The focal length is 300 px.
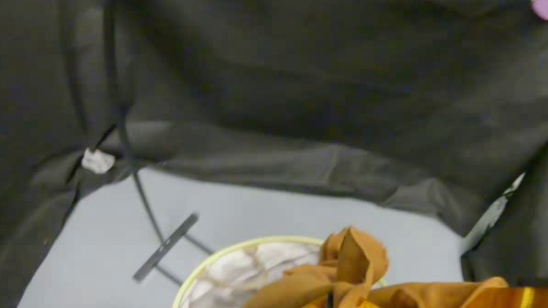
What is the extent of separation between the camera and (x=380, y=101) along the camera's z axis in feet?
2.49

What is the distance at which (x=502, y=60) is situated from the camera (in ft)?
1.93

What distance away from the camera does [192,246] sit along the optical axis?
0.88 metres

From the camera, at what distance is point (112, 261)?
0.79 meters

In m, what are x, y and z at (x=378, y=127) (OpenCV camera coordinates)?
(0.306, -0.093, 0.827)

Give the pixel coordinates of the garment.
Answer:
(345, 265)

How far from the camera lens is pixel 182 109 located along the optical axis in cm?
85.5

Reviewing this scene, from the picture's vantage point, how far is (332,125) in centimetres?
84.0

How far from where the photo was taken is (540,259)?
543 millimetres

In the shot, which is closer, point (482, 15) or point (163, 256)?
point (482, 15)

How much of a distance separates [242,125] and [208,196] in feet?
1.09

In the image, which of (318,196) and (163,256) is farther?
(318,196)

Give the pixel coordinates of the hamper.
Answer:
(189, 283)

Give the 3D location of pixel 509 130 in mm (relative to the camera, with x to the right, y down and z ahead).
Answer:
(745, -103, 720)

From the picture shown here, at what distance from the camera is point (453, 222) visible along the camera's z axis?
1019 millimetres

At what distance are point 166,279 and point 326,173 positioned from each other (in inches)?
25.93

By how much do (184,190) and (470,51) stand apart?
1.03m

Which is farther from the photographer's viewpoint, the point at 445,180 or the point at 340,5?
the point at 445,180

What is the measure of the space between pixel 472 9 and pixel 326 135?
58.6cm
